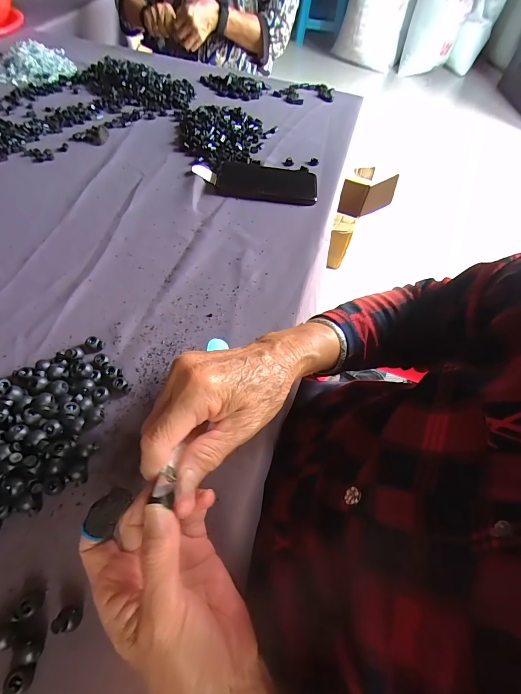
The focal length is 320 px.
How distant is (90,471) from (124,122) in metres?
0.638

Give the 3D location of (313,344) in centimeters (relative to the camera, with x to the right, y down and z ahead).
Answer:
(4.4, -0.2, 26.7)

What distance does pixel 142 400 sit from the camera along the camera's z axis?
324 mm

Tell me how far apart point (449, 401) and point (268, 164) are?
20.02 inches

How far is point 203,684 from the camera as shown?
162mm

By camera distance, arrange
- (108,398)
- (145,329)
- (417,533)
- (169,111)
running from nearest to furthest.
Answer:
1. (417,533)
2. (108,398)
3. (145,329)
4. (169,111)

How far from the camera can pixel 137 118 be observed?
0.629 meters

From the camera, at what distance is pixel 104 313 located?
1.240 ft

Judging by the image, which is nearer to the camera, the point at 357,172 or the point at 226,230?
the point at 226,230

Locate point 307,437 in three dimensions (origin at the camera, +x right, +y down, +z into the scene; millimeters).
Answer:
(49, 95, 337)

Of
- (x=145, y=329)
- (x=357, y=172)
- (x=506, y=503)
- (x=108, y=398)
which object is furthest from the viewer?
(x=357, y=172)

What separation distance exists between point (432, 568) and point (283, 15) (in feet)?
4.002

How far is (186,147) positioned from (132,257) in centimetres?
27.6

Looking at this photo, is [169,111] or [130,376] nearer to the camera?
[130,376]

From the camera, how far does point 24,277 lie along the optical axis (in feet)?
1.312

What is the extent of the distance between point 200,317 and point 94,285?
0.140 m

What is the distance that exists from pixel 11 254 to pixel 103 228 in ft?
0.391

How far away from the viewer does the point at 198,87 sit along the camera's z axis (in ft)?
2.400

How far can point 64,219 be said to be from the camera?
0.461 meters

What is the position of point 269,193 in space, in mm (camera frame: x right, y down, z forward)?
(14, -243, 507)

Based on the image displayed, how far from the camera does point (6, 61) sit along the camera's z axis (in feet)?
2.310

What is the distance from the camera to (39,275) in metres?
0.404
